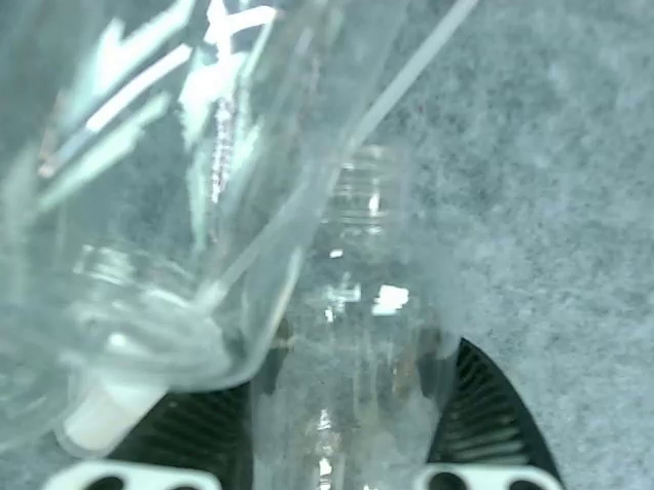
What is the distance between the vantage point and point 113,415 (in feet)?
0.417

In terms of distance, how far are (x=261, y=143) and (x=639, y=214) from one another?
0.094 m

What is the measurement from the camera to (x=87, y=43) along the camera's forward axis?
100mm

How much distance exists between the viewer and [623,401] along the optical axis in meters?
0.132

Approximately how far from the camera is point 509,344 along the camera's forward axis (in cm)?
12.5

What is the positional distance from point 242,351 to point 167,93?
0.067 metres

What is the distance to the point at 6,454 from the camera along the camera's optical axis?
0.448 ft

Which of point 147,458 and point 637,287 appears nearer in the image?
point 147,458

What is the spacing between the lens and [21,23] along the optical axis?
94 millimetres

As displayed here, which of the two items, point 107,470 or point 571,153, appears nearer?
point 107,470

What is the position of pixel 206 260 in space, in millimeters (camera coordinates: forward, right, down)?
(118, -30, 4)

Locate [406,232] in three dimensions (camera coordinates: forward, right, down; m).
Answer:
(0.117, 0.020, -0.003)

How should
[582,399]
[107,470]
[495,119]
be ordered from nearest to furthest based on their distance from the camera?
[107,470], [495,119], [582,399]

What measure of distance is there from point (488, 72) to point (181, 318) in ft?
0.311

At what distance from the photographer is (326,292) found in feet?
0.388

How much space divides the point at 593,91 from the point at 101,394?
0.468 feet

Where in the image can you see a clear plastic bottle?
(354, 296)

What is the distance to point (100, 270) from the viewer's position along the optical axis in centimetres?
11.9
